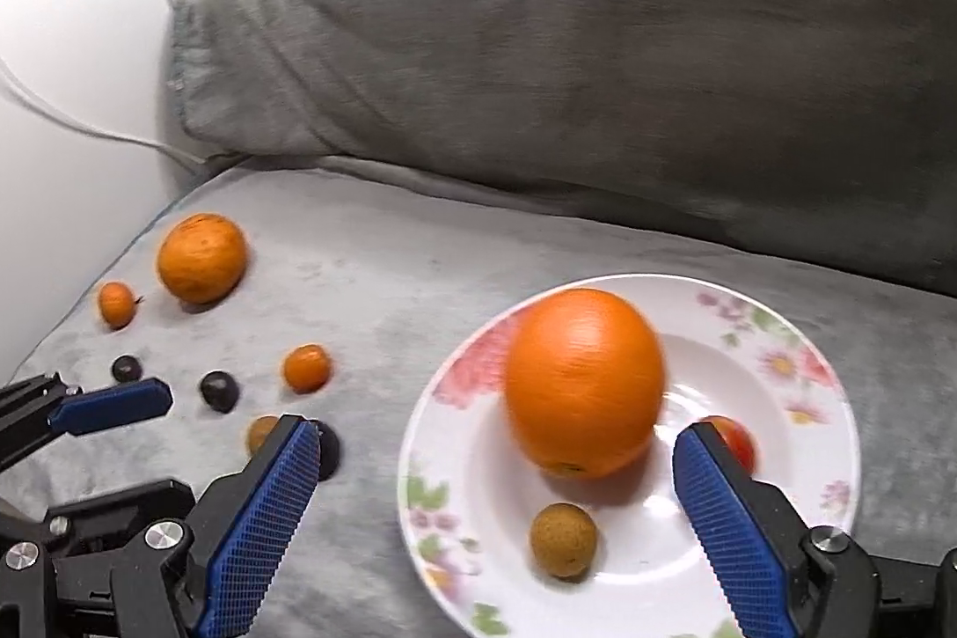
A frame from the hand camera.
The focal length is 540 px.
Query: If the image's left-right axis were kept as is, which side of the orange near (x=583, y=372) would the dark fruit near (x=334, y=456) be on: left or right?
Result: Left
Query: After a quarter turn counterclockwise, is the orange near (x=583, y=372) above or below the dark fruit near (x=334, y=456)?
Result: Above
Query: To move the white floral plate near (x=646, y=619) toward the frame edge it is already nearest, should the wrist yaw left or right?
Result: Left
